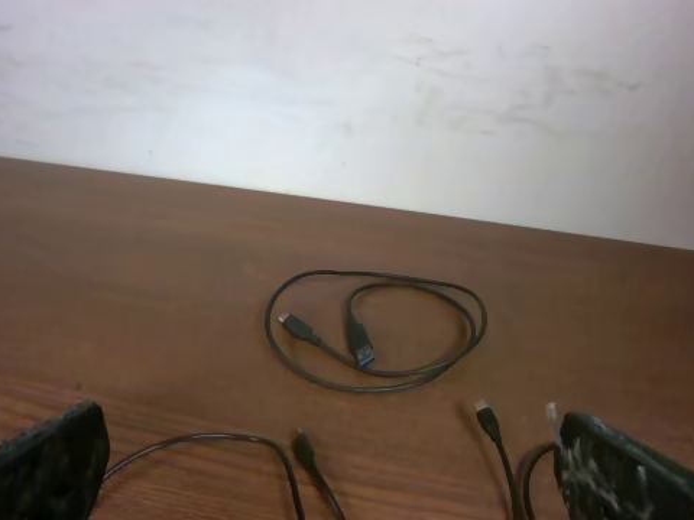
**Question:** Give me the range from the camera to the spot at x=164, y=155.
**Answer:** 64cm.

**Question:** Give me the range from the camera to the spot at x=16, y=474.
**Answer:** 7cm.

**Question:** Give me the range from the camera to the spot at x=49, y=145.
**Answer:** 65cm.

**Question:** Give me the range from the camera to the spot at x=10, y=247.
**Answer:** 46cm.

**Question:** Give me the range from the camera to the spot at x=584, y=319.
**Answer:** 44cm.

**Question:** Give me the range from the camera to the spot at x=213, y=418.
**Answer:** 30cm.

